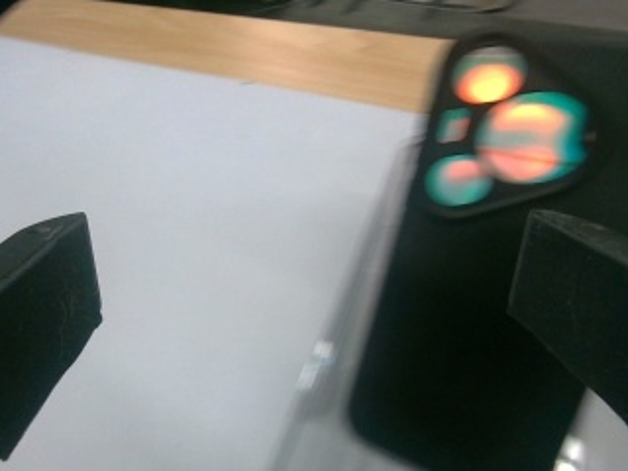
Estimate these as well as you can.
depth to the point at (183, 26) ... 41 cm
depth to the point at (409, 418) ... 18 cm
depth to the phone at (487, 256) ... 16 cm
depth to the point at (112, 391) ... 21 cm
